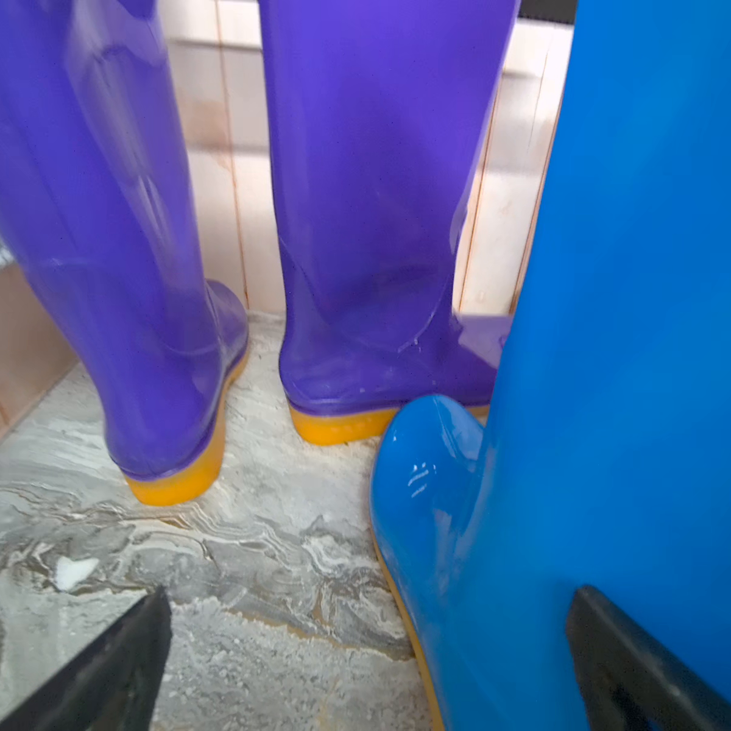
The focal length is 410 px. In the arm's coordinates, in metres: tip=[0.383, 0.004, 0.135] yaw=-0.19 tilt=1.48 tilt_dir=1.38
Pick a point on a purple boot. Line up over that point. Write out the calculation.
Purple boot: at (40, 87)
Where the gripper would land: below the picture
Error right in the picture ≈ -0.107 m
Error up in the picture ≈ 0.101 m
Picture right, in the arm's axes = (cos(yaw), sin(yaw)) = (cos(-0.19), sin(-0.19)) = (0.982, -0.189)
Picture up, in the arm's axes = (-sin(yaw), cos(yaw)) = (0.189, 0.982)
Move = error right · picture right + error up · picture up = -0.107 · (0.982, -0.189) + 0.101 · (0.189, 0.982) = (-0.086, 0.119) m
Target = tip + move = (0.383, 0.004) + (-0.086, 0.119) = (0.297, 0.123) m
Distance to move = √((-0.086)² + 0.119²) = 0.147 m
Already lined up (within 0.02 m)? 0.147 ≥ 0.02, so no
